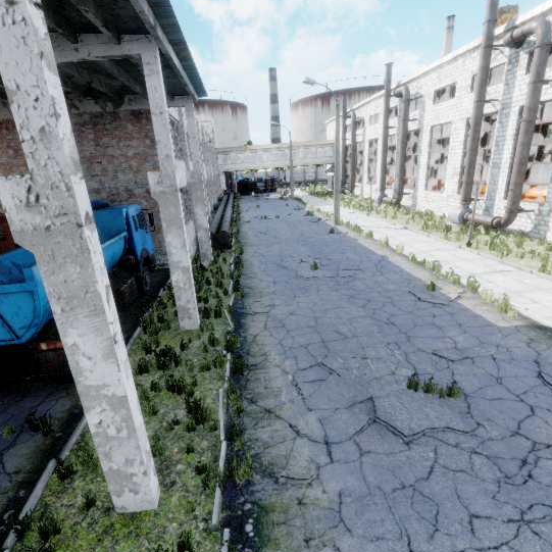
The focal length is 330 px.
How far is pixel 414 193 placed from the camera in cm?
3112

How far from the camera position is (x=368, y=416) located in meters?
6.33

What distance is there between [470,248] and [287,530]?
56.2 feet

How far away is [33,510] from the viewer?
4.80m

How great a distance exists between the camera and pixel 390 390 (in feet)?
23.5

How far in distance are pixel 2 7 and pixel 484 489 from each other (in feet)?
26.6

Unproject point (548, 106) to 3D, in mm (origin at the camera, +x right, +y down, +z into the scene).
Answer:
(29619, -18409, 37853)

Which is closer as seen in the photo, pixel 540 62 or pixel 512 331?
pixel 512 331

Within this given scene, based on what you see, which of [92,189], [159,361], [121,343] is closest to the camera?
[121,343]

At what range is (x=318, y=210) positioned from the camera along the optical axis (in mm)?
34040

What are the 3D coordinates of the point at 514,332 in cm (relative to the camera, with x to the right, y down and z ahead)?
(657, 157, 931)

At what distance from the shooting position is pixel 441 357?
829 centimetres

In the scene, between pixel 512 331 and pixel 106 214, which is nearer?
pixel 512 331

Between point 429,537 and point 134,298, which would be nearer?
point 429,537

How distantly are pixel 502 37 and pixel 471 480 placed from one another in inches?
982

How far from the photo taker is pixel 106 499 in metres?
4.95

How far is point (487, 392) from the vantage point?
7.01 meters

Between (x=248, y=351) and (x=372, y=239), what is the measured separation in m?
14.6

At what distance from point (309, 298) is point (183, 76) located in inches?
343

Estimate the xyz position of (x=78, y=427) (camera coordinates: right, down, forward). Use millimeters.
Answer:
(-3995, 3047, 6284)

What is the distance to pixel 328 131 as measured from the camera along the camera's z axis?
2261 inches

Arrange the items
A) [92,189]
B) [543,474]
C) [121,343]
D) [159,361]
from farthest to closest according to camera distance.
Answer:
[92,189] → [159,361] → [543,474] → [121,343]

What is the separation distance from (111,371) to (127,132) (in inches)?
582
